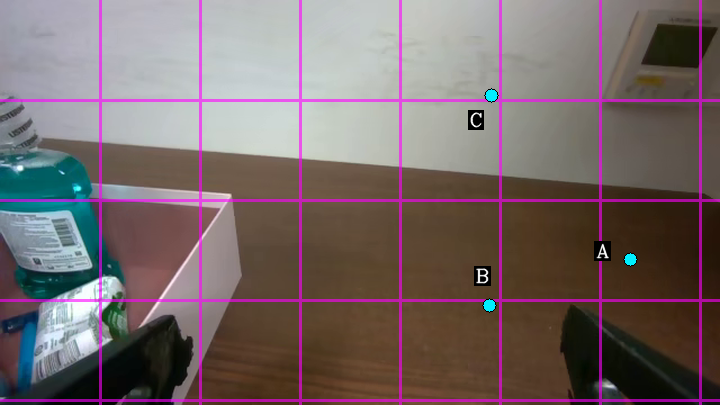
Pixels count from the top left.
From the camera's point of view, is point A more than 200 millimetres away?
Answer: Yes
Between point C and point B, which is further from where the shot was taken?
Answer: Point C
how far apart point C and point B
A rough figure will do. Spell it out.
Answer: Three hundred fifty-two millimetres
